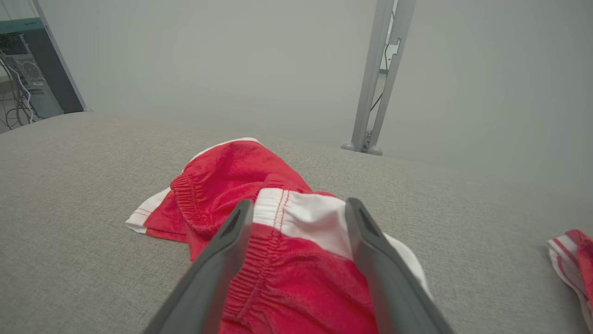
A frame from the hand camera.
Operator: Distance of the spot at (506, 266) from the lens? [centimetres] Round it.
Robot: 19 centimetres.
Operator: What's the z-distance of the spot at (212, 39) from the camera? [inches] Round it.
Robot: 23 inches.
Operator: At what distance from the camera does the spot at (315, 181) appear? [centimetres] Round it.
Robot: 28 centimetres.
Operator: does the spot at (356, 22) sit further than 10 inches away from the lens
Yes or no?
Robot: Yes.
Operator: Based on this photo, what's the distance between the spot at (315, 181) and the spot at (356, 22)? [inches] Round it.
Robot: 16 inches.
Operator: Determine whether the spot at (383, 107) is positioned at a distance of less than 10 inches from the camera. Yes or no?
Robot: No.
